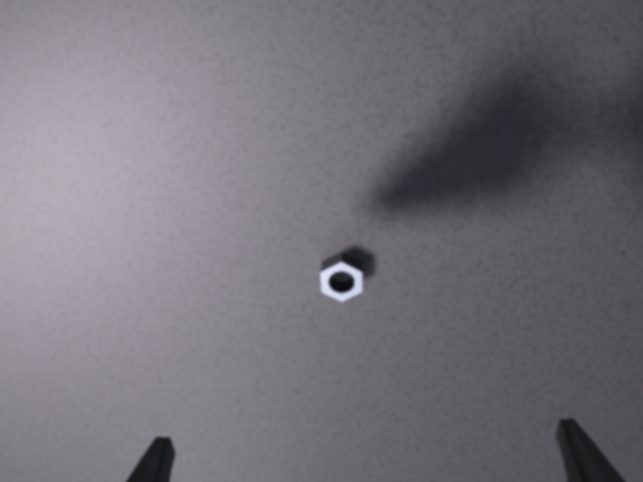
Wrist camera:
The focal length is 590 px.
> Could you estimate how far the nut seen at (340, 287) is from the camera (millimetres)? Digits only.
191
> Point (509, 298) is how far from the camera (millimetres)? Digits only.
195
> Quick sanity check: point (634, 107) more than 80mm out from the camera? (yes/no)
Yes.
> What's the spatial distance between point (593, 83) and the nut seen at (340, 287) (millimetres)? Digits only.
101
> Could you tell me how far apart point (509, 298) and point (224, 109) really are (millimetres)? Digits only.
112
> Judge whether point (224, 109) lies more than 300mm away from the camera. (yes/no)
No.
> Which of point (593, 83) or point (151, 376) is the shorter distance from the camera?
point (593, 83)
